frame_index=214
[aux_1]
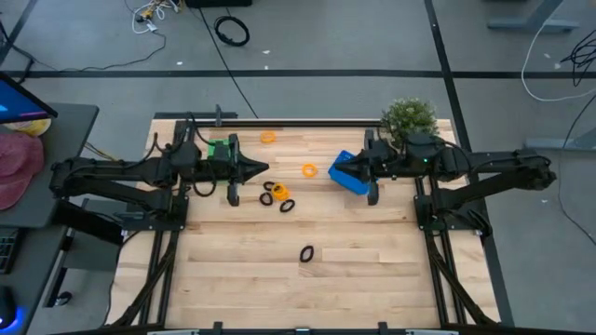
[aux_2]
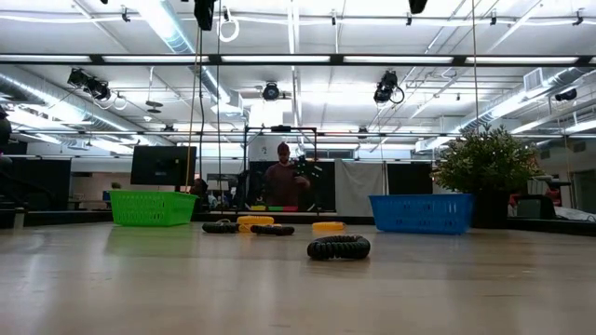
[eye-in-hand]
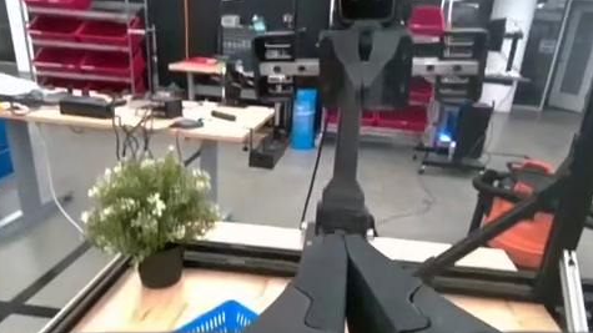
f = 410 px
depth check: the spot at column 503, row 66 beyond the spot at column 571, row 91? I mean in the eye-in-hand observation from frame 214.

no

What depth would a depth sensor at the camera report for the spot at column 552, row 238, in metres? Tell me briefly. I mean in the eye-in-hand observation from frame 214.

That's 0.64 m.

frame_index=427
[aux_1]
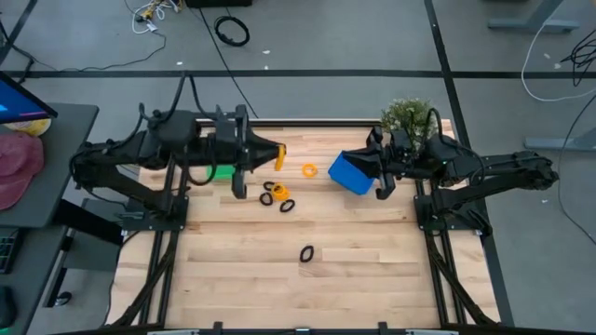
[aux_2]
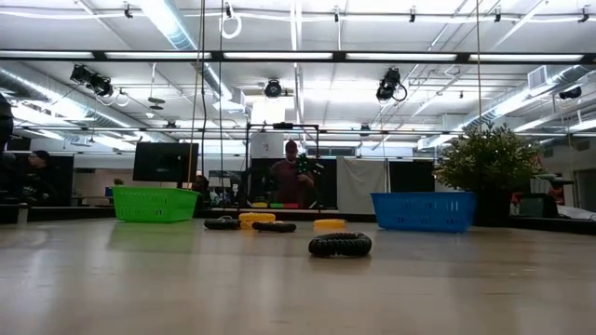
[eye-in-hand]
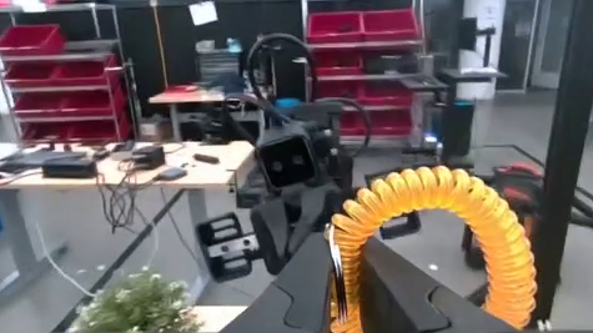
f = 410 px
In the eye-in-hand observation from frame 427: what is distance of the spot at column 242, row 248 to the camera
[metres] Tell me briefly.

0.35 m from the camera.

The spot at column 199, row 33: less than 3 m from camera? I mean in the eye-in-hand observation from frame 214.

no

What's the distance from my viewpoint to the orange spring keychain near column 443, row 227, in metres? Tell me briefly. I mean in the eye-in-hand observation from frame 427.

Somewhere near 3.00 m.

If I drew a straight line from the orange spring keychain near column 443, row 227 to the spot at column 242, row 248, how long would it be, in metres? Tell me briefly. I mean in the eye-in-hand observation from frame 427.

roughly 2.92 m

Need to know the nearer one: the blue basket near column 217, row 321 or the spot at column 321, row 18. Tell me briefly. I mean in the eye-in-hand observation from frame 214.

The blue basket near column 217, row 321 is closest.

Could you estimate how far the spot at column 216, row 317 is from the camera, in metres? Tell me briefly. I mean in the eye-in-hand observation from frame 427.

It's 0.85 m away.

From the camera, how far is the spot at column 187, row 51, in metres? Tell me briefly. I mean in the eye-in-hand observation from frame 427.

Close to 4.73 m.

